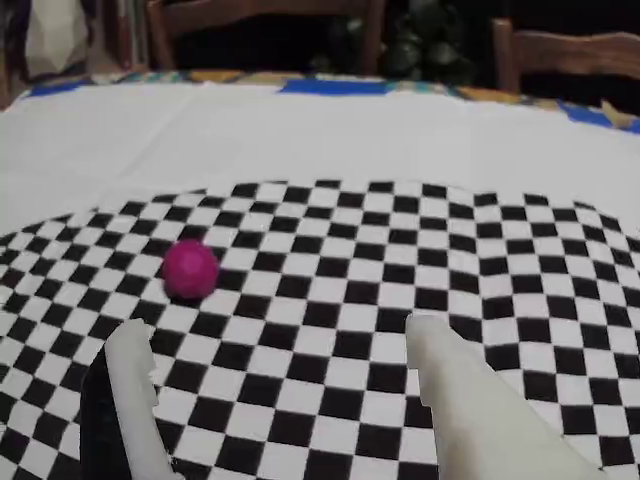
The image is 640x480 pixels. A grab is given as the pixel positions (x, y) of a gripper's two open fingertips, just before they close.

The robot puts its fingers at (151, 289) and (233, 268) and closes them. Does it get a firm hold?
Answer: Yes

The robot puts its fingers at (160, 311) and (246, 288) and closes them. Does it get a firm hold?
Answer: No

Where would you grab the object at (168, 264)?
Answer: [[149, 291], [237, 273]]

